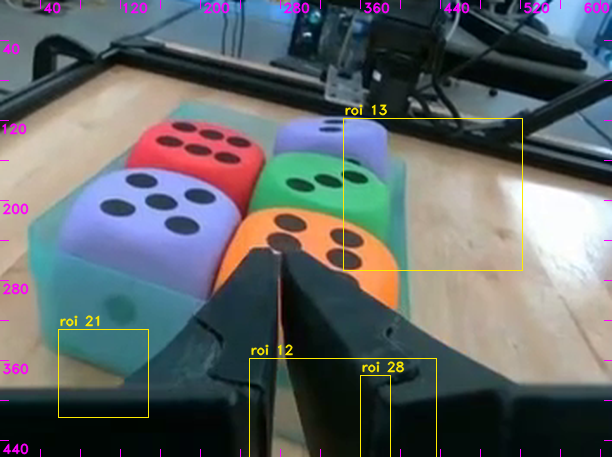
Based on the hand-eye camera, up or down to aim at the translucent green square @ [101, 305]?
down
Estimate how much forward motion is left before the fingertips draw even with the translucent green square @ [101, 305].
5.1 inches
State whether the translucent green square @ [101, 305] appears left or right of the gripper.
left
